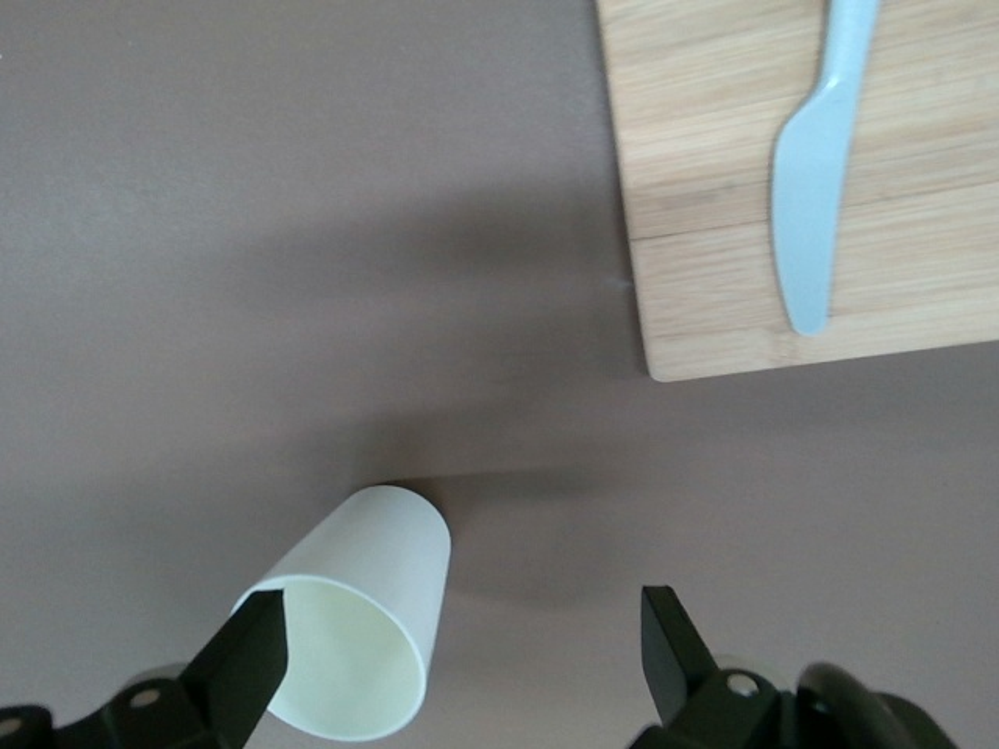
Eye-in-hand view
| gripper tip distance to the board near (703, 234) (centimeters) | 14.6 |
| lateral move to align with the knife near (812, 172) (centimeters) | 11.5 to the right |
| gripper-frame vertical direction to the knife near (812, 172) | up |
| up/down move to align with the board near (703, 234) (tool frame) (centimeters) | 10.4 up |
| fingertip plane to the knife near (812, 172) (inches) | 2.0 |
